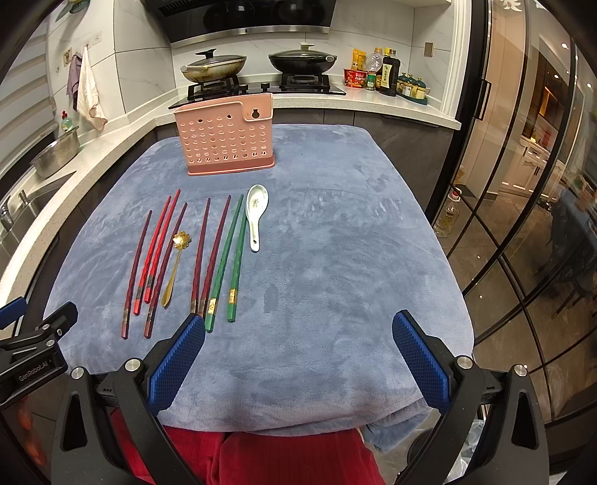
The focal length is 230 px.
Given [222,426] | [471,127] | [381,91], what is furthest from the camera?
[381,91]

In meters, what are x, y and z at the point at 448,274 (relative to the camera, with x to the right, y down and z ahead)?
(0.209, 0.034, 0.277)

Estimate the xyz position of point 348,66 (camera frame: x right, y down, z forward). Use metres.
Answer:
(0.288, -1.097, 1.028)

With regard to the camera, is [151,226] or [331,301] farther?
[151,226]

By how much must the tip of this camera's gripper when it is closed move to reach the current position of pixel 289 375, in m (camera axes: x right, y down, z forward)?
(-0.011, 0.083, 0.069)

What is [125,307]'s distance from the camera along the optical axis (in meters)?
0.23

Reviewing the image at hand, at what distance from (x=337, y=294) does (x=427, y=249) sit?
162 millimetres

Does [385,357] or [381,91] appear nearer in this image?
[385,357]

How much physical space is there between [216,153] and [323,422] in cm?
45.8

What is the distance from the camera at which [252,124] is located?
368 mm

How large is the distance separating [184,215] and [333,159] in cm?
32.6

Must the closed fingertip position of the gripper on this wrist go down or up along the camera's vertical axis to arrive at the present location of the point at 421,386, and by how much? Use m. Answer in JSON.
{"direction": "down", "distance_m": 0.020}

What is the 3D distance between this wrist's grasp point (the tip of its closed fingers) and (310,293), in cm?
13.2

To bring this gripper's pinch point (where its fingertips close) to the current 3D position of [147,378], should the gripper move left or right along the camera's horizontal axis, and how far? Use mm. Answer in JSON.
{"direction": "left", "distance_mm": 55}

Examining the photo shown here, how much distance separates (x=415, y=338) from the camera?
85mm

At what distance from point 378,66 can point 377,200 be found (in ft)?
3.74

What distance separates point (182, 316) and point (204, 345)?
0.05m

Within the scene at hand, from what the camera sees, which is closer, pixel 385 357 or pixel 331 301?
pixel 385 357

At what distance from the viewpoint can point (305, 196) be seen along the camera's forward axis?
0.38 metres

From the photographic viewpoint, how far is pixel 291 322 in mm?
237

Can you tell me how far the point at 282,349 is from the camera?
21.8 cm

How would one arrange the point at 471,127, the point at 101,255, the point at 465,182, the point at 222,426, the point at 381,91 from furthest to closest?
1. the point at 465,182
2. the point at 381,91
3. the point at 471,127
4. the point at 101,255
5. the point at 222,426

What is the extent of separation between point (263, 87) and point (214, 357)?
97.6 centimetres

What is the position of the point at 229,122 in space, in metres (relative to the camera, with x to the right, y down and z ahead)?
(-0.127, -0.231, 0.356)

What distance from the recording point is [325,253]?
30.0 cm

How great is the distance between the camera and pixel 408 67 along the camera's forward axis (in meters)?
1.00

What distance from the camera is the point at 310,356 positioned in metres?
0.21
